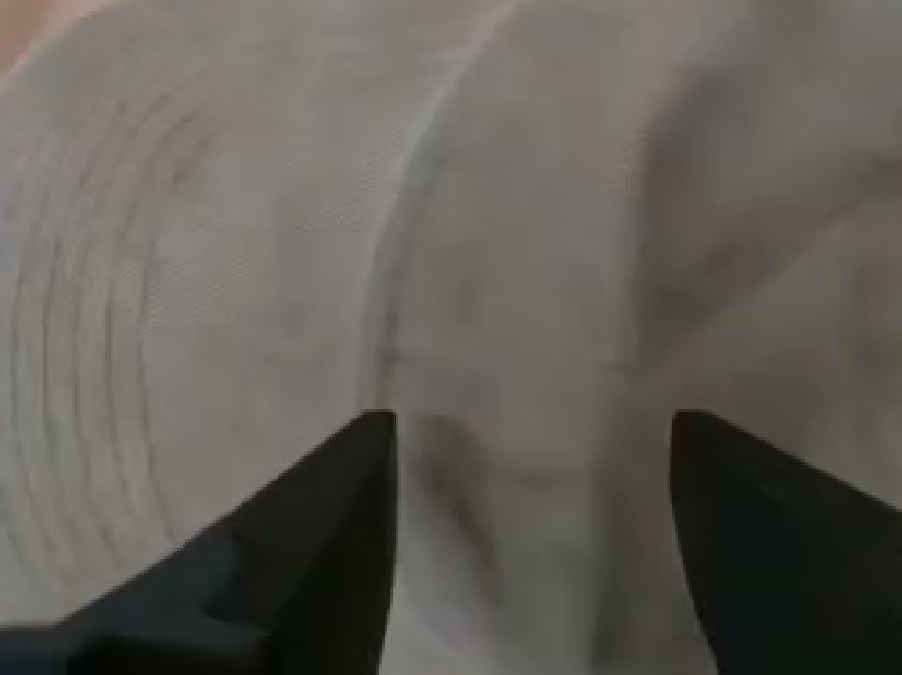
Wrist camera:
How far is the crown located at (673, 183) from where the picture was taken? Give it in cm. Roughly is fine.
About 13 centimeters.
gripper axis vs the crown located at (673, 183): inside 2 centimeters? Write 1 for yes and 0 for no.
0
